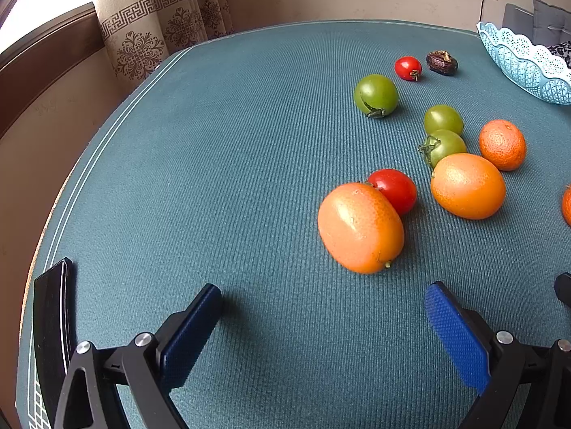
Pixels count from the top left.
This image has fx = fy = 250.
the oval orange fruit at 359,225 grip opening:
0.034 meters.
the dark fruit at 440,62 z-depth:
0.225 meters.
